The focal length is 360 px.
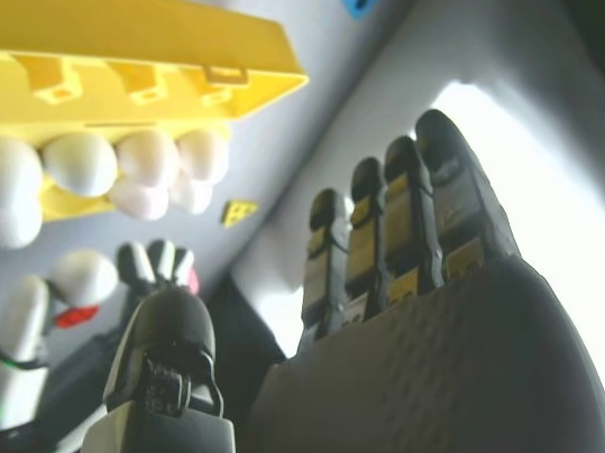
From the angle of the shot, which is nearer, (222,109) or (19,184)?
(19,184)

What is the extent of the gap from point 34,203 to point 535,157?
365mm

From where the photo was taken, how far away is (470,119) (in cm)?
31.4

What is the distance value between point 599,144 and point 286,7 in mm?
264

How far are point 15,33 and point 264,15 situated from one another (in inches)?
6.48

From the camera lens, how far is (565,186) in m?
0.293

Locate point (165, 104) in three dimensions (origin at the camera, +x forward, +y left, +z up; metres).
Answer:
(0.248, 0.087, 0.078)

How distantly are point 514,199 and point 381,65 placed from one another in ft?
0.605

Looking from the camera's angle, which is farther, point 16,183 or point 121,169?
point 121,169

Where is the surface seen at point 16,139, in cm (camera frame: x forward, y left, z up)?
(20.5, 15.0, 4.5)

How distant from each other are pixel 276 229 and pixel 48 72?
378mm

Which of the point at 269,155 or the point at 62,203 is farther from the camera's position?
the point at 269,155

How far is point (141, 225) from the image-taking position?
381 millimetres

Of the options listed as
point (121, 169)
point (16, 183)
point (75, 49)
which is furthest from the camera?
point (121, 169)

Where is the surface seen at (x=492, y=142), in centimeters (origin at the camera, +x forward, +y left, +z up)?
(31.0, -16.5, 7.3)

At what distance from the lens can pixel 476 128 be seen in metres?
0.314

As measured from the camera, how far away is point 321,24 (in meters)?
0.298

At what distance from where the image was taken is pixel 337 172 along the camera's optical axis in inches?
16.99

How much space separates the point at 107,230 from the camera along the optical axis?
0.356 meters

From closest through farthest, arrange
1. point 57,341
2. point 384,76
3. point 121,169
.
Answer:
point 121,169 < point 384,76 < point 57,341

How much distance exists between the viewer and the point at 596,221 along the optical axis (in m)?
0.288

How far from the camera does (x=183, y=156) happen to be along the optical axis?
0.274m

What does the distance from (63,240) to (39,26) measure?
23.4 centimetres
